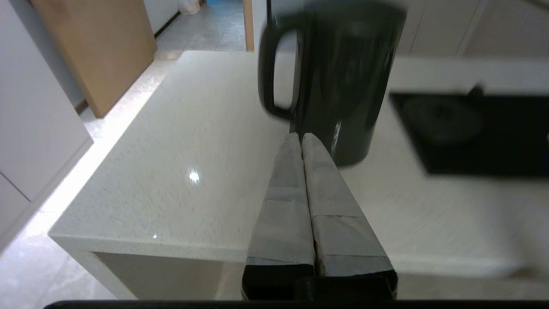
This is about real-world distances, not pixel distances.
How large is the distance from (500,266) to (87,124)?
1977 millimetres

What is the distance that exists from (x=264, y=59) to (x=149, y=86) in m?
1.941

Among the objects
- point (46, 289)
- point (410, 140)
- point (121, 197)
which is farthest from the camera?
point (46, 289)

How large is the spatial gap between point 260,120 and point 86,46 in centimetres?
156.8

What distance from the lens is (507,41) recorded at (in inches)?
56.81

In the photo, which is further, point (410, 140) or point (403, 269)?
point (410, 140)

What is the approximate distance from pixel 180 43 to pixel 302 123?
2609mm

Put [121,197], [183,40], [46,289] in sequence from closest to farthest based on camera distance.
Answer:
[121,197] < [46,289] < [183,40]

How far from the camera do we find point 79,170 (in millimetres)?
1436

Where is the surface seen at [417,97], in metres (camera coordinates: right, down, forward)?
(0.287, -0.123, 0.557)

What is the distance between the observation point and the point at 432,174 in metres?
0.432

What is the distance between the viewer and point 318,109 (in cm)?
37.5

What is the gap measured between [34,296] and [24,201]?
1.412 feet

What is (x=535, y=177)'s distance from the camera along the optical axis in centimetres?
42.0

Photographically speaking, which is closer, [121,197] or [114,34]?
[121,197]

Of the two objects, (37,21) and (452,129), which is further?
(37,21)

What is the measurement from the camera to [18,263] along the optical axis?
1.087 metres

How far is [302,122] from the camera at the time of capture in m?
0.400

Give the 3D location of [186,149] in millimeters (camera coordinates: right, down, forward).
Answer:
(-150, -15, 479)

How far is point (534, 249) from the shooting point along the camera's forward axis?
0.345 meters

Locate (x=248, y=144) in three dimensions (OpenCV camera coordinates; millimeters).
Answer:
(-45, -24, 484)

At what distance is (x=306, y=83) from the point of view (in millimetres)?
366

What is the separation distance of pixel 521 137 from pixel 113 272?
2.327 ft
